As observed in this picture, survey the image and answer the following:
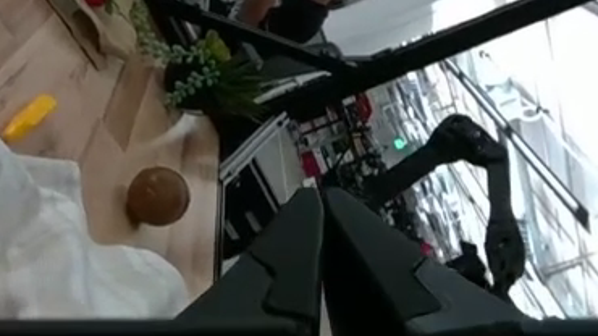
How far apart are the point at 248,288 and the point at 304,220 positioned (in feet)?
0.08

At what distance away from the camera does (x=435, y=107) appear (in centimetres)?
430.6

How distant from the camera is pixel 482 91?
4310 millimetres

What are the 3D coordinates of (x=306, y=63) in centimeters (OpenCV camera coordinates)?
(1.0, -15.7, 77.7)

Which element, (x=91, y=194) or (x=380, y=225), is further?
(x=91, y=194)

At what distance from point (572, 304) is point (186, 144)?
449.8 centimetres

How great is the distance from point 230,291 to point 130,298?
0.25 m

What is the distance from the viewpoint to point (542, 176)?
14.040 feet

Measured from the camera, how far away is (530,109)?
4232 mm

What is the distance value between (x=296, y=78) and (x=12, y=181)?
597 mm

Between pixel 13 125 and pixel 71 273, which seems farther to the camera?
pixel 13 125

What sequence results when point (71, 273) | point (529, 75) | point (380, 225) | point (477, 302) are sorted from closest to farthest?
point (477, 302) < point (380, 225) < point (71, 273) < point (529, 75)

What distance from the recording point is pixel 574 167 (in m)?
3.97

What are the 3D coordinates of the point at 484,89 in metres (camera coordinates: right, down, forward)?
(1.518, -0.649, 4.313)

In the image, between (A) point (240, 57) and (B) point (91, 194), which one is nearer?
(B) point (91, 194)

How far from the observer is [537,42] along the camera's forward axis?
3886 mm

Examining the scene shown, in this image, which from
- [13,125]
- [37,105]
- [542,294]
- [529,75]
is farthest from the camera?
[542,294]

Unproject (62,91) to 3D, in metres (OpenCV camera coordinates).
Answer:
(-0.191, -0.062, 0.411)

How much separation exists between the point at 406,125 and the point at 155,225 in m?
3.97

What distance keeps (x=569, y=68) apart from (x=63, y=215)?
3.94m

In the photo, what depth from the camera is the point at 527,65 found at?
13.543 feet

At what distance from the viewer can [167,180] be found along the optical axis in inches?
17.78

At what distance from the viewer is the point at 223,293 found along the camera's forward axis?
0.211ft
